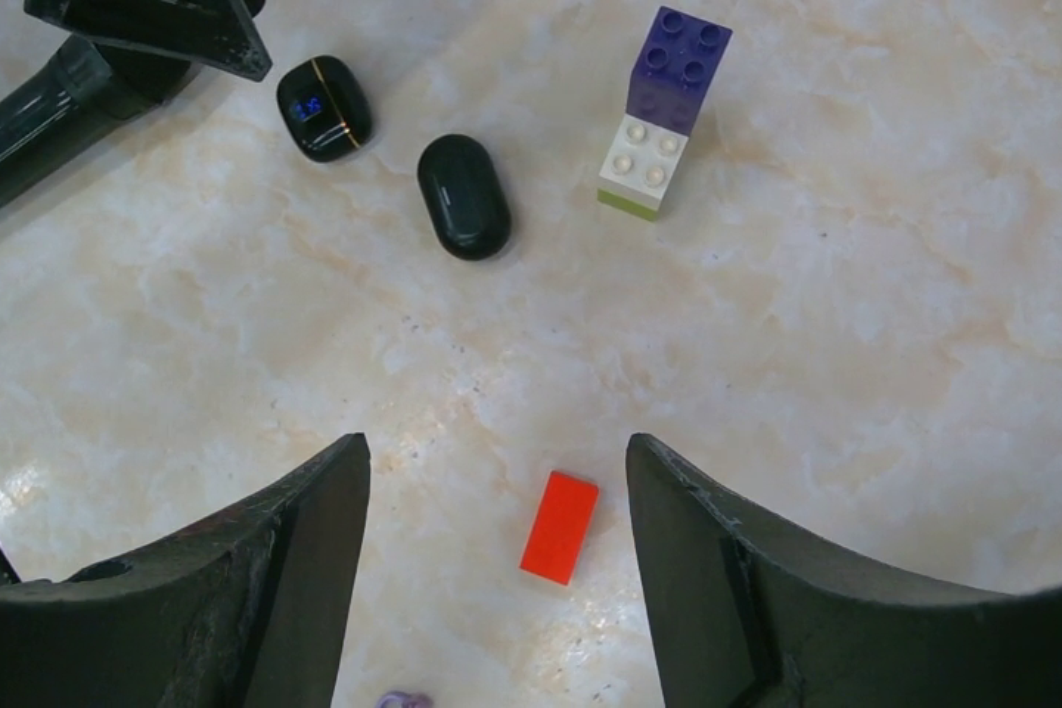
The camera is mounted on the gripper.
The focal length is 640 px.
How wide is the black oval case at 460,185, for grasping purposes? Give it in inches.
1.5 in

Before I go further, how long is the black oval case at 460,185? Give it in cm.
6.6 cm

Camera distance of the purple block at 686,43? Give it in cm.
25.8 cm

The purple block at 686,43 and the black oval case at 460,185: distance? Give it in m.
0.122 m

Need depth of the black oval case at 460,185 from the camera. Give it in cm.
32.0 cm

